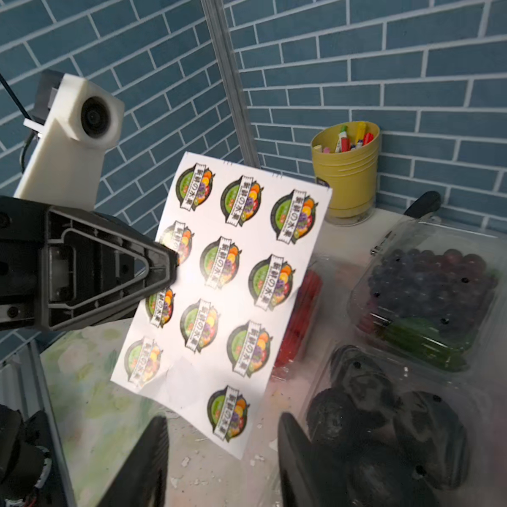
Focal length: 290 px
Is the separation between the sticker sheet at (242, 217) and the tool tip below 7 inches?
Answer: Yes
